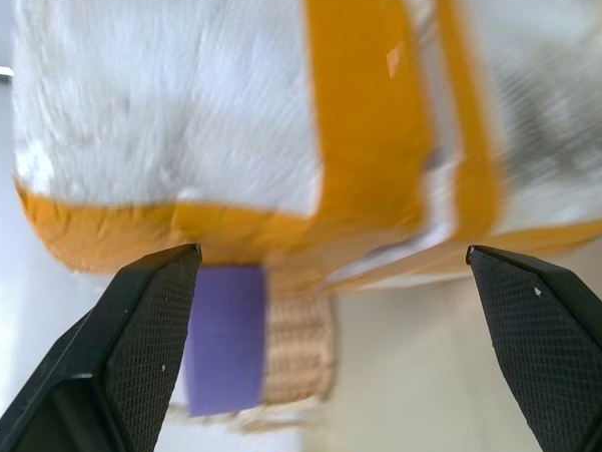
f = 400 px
**The spot at <222, 112> is how far from the camera in centimeters?**
8.7 cm

**So how far is the spot at <512, 271> from the spot at <222, 112> in centimeters?**
7.2 cm

**What distance is the spot at <113, 239> from the camera at in centimeters?**
9.6 cm

**Where along the depth axis is the spot at <270, 198>, counting from the camera in centimeters?**
9.1 cm

**I want to know how far the spot at <512, 271> is from the camera. Measure in centimeters.**
8.5 cm

